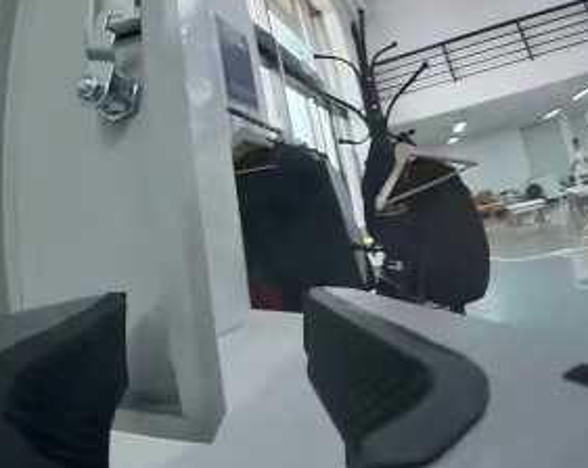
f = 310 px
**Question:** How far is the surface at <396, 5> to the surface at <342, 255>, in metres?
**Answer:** 5.982 metres

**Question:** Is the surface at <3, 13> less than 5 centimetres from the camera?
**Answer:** No

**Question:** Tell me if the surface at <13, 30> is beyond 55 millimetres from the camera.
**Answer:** Yes

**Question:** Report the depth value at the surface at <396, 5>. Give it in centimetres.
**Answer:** 487.0 centimetres

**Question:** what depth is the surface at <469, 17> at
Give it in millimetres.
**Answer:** 4582 millimetres

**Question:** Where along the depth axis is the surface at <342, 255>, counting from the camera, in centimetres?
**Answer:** 98.7 centimetres

